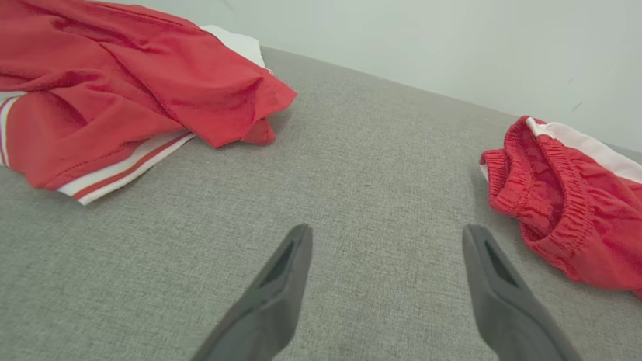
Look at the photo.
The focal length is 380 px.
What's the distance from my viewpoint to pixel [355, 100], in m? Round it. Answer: Maybe 0.37 m.
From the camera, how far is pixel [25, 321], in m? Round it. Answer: Approximately 0.18 m.
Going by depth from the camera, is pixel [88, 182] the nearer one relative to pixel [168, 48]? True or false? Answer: true
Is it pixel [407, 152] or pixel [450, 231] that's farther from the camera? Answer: Probably pixel [407, 152].
